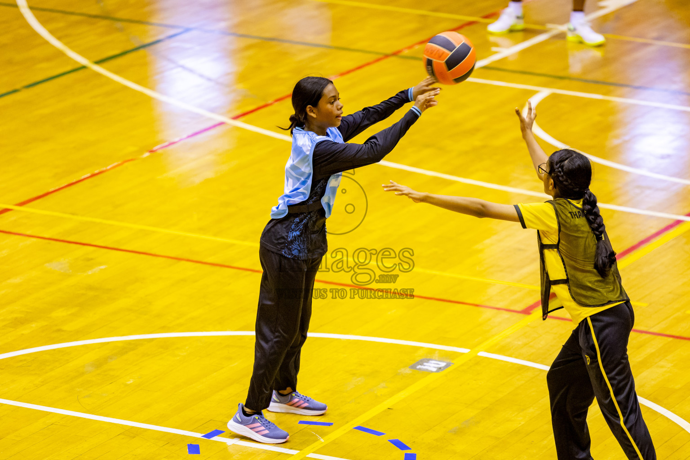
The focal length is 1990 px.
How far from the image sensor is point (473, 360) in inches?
512

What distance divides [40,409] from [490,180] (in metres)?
7.15

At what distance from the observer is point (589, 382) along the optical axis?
32.8 ft

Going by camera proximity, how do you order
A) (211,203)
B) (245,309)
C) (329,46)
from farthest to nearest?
(329,46), (211,203), (245,309)

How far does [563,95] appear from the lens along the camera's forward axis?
2198 cm

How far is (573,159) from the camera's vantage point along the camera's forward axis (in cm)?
957

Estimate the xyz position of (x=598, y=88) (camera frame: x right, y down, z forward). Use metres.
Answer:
(2.85, -1.59, 22.37)

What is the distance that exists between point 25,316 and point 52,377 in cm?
159

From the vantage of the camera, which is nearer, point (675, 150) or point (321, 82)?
point (321, 82)

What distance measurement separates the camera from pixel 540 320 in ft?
45.9

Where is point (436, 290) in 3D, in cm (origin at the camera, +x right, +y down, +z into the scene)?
(69, 45, 1494)

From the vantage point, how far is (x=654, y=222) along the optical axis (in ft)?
55.0

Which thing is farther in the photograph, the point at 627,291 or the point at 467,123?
the point at 467,123

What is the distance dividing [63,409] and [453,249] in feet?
15.7

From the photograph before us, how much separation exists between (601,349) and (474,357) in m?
3.62

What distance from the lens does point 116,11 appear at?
93.7 ft

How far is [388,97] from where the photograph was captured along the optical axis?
22.3m

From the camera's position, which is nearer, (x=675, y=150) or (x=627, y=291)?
(x=627, y=291)

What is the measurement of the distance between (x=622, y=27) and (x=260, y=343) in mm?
16069

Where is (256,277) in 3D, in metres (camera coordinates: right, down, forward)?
(-0.68, 0.37, 15.38)

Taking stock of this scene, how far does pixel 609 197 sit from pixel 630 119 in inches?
131

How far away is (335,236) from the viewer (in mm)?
16734

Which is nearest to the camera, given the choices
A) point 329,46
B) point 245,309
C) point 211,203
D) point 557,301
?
point 557,301
